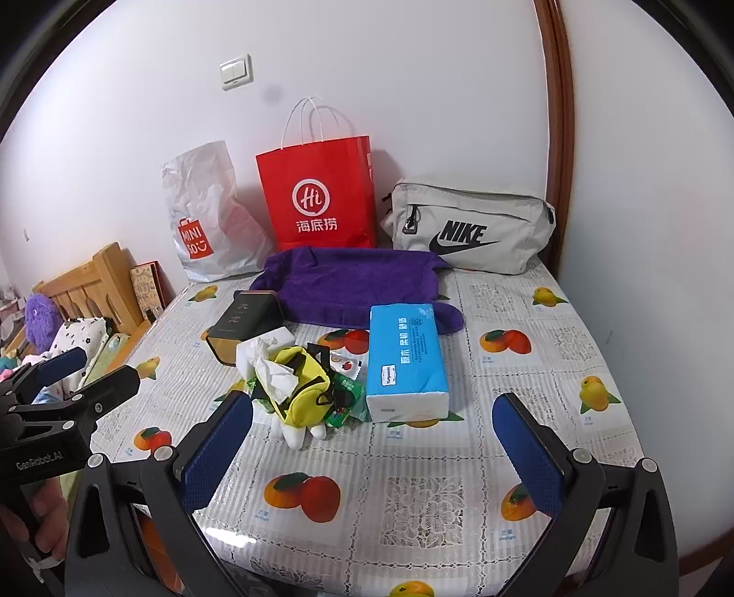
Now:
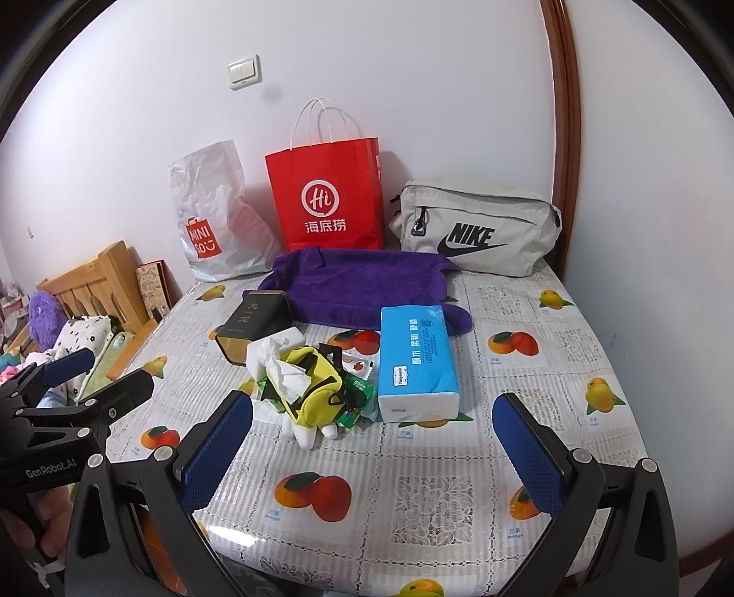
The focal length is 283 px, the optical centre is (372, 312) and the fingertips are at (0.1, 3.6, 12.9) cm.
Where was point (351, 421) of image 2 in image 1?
[339, 421]
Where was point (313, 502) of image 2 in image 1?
[302, 503]
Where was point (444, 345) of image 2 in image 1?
[434, 343]
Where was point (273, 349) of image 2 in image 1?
[262, 349]
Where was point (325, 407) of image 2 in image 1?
[312, 407]
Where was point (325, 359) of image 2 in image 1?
[313, 359]
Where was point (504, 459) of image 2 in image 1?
[497, 459]
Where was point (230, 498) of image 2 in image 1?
[220, 498]
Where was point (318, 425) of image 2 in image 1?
[307, 425]
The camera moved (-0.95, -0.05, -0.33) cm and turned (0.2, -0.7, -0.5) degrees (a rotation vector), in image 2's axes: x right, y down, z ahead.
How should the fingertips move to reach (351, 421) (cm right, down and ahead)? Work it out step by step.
Same point in image 1: (339, 421)
Lens distortion: small
With the camera's turn undone = (339, 421) rotated by (-0.2, 0.7, 0.5) degrees = (342, 422)
Shift in x = 342 − 351 = -9 px, too small to triangulate
Depth ≈ 29.6 cm
Right of the camera ≈ -2.4 cm
Down from the camera ≈ 12.0 cm
Offset = (right, down, depth) − fingertips = (-2.4, 12.0, 29.6) − (0.1, 3.6, 12.9) = (-2.5, 8.4, 16.7) cm
Would closing now pinch that exact spot? no
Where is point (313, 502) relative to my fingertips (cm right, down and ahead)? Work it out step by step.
Same point in image 1: (302, 503)
Lens distortion: too large to triangulate
Depth ≈ 24.0 cm
Right of the camera ≈ -6.1 cm
Down from the camera ≈ 19.6 cm
Offset = (right, down, depth) − fingertips = (-6.1, 19.6, 24.0) − (0.1, 3.6, 12.9) = (-6.2, 16.0, 11.1) cm
Would closing now pinch that exact spot? no
